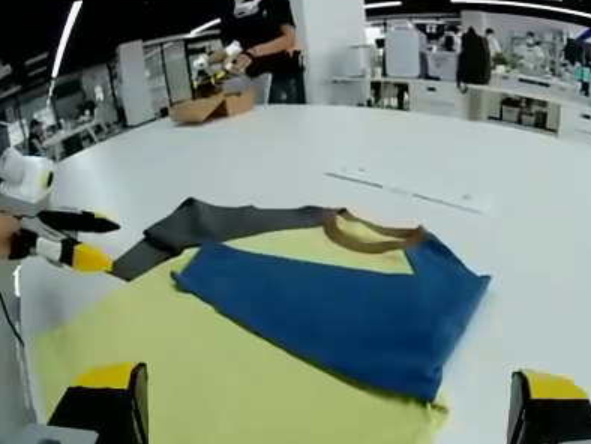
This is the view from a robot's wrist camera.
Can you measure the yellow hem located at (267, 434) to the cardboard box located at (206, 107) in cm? The distance is about 133.2 centimetres.
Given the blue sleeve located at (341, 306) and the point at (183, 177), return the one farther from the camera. It would be the point at (183, 177).
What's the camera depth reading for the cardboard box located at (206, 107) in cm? Its depth is about 128.9 centimetres.
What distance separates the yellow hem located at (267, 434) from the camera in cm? I'd estimate 18.2 centimetres.
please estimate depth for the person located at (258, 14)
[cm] 138.5 centimetres, roughly.
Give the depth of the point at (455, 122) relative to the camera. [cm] About 84.9 centimetres from the camera.
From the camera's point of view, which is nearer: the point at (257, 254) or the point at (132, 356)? Looks like the point at (132, 356).
